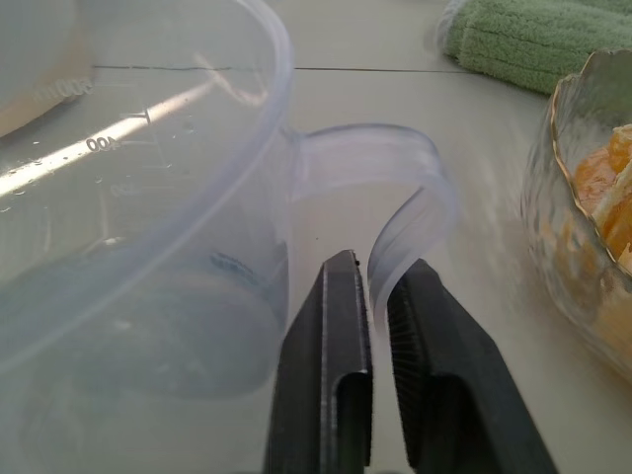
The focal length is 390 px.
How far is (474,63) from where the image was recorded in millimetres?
246

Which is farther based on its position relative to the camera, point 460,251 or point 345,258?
point 460,251

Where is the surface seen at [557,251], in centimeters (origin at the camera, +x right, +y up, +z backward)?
(8.2, -0.5, -12.9)

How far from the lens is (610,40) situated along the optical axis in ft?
0.717

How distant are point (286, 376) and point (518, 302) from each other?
0.432 ft

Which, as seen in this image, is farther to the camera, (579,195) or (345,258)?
(579,195)

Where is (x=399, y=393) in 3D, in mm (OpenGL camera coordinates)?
(16, -28, -70)

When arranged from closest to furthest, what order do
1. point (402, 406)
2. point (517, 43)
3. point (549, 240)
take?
point (402, 406)
point (549, 240)
point (517, 43)

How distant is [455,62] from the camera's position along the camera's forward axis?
0.265 m

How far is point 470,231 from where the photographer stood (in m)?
0.178

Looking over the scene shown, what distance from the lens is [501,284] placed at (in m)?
0.164

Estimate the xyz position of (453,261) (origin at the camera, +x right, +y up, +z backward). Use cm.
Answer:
(6.2, -1.1, -16.9)

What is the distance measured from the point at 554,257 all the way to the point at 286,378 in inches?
4.38

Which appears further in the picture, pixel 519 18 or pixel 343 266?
pixel 519 18

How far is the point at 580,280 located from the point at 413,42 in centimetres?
22.5

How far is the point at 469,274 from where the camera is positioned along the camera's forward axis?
0.167 m

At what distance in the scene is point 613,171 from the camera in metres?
0.158

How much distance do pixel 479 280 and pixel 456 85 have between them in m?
0.148

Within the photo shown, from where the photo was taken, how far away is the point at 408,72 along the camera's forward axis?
26.2 cm

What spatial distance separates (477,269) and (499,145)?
0.296 ft

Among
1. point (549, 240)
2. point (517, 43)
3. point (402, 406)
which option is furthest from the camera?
point (517, 43)

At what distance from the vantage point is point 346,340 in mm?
64

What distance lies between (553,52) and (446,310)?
23.3cm
